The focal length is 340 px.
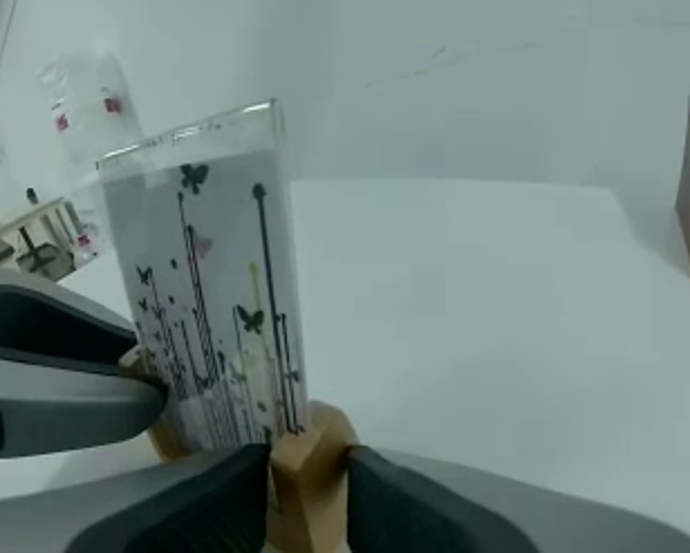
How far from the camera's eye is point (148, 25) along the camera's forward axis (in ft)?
2.723

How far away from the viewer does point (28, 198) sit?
126.13 inches

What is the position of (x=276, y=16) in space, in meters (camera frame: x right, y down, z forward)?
(-0.138, -0.578, 0.634)

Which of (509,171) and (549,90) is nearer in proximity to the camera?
(549,90)

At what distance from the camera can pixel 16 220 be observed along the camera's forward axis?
1817 mm

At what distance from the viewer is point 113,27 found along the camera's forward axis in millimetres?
918

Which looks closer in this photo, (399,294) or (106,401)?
(106,401)

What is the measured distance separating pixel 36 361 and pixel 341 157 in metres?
0.738

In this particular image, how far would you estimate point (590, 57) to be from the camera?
411 mm

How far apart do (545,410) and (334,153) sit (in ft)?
2.319

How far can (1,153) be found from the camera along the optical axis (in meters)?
3.461

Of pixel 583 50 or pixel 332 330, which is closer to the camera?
pixel 332 330

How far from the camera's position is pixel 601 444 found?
133mm

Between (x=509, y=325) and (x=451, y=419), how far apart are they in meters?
0.081

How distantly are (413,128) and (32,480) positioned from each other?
728 mm

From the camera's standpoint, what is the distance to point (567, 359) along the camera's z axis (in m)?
0.179

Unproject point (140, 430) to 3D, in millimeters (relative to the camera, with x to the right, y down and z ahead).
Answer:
(-79, 61, 112)

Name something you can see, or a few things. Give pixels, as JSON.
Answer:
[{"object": "panel", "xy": [209, 285]}]
